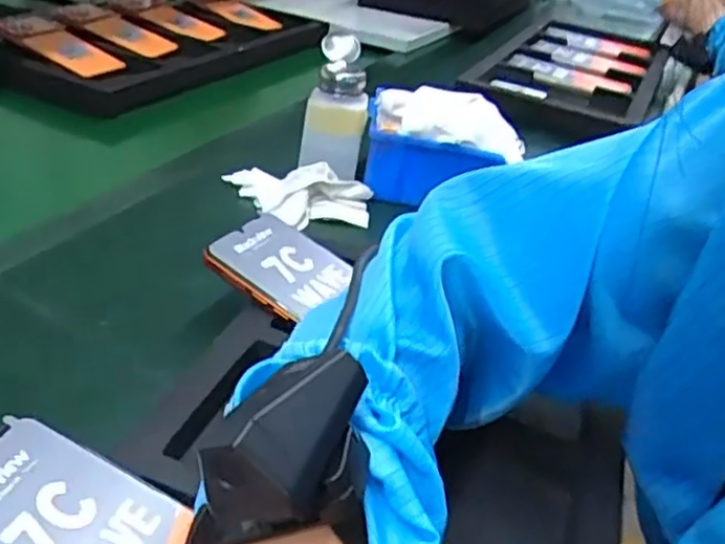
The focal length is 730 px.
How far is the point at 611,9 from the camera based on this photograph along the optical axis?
4.689 feet

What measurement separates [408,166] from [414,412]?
1.129ft

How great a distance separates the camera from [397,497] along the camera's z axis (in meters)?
0.258

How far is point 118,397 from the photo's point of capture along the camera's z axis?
40.4cm

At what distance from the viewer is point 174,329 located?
45.7 centimetres

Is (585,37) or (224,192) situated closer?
(224,192)

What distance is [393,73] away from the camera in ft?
3.384

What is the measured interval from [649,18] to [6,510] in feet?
4.747

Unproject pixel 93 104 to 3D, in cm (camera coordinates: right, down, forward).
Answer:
(-27.7, -17.3, 73.2)

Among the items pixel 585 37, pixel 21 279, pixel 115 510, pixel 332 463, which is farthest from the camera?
pixel 585 37

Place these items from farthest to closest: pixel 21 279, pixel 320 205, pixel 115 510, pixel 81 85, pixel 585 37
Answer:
pixel 585 37 → pixel 81 85 → pixel 320 205 → pixel 21 279 → pixel 115 510

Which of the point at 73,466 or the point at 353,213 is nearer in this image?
the point at 73,466

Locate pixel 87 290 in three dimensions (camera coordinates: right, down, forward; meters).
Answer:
(-0.179, 0.012, 0.458)

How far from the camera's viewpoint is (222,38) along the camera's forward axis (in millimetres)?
962

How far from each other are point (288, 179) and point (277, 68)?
0.374m

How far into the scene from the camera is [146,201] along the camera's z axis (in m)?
0.566

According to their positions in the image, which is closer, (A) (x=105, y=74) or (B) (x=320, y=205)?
(B) (x=320, y=205)

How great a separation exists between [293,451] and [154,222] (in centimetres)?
36.0

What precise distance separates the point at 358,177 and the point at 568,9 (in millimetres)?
980

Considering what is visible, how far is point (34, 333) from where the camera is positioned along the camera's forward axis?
42.1 cm

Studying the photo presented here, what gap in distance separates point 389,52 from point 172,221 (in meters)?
0.559

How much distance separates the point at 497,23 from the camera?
45.73 inches

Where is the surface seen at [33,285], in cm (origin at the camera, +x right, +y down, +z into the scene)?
(-20.9, 0.9, 44.4)
